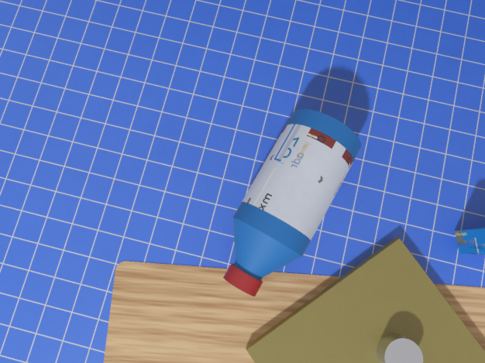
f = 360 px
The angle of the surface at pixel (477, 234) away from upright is 0°.
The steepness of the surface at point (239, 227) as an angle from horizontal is 59°.
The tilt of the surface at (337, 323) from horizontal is 0°.
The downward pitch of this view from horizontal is 80°.
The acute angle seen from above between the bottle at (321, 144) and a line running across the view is 60°.
